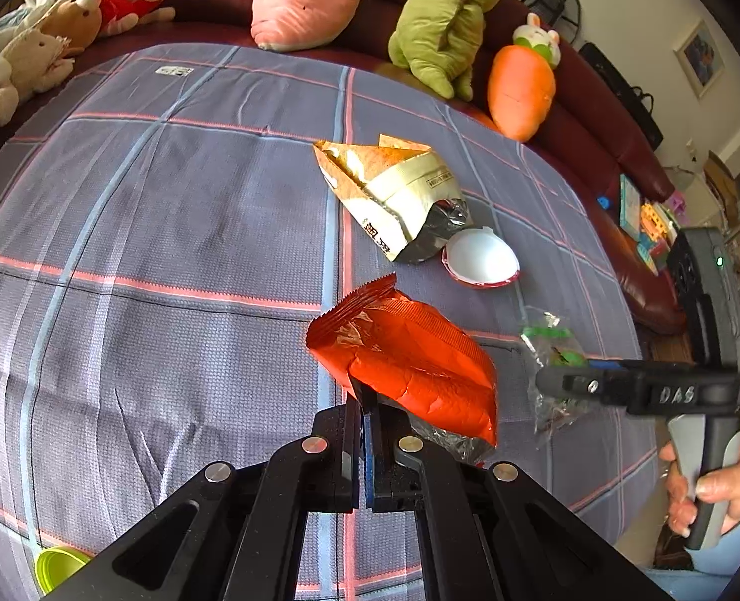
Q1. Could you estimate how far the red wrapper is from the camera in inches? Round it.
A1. 4 inches.

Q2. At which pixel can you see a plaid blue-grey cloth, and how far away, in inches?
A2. [166, 244], 6 inches

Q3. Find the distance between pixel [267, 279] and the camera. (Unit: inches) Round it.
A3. 7 inches.

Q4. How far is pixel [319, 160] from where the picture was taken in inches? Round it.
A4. 7 inches.

